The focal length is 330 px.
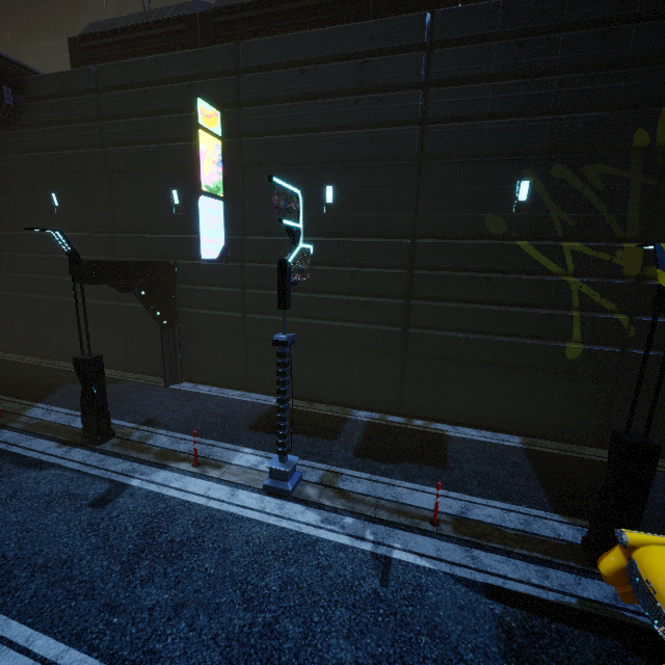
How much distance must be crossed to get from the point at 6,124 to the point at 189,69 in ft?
29.7

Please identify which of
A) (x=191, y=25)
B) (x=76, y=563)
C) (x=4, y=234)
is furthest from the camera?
(x=4, y=234)

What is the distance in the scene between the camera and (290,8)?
34.4 feet

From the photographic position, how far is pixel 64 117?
42.9 feet

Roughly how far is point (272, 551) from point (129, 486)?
3.88m

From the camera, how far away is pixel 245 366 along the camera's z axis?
13156 mm

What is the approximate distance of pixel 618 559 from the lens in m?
4.68

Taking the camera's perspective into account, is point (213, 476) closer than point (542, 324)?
Yes

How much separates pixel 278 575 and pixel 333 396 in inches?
274

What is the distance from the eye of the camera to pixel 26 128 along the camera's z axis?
45.8 feet

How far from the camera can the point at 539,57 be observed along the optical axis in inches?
335

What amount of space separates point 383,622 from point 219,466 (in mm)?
5103

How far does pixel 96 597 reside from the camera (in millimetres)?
5109

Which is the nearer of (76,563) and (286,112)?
(76,563)

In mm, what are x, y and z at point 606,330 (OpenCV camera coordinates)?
(7610, -43, 9242)

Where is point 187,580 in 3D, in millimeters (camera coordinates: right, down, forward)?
(-2372, 4056, 5441)

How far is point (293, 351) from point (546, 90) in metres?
10.6

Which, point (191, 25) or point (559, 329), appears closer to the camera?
point (559, 329)

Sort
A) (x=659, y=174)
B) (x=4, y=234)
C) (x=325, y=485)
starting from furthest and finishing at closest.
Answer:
(x=4, y=234) > (x=659, y=174) > (x=325, y=485)

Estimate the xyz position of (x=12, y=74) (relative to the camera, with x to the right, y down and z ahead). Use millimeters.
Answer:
(-12259, -9907, 12758)

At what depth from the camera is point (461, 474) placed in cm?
846

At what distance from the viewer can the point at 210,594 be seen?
5219 millimetres

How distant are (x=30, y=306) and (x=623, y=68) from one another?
76.5ft
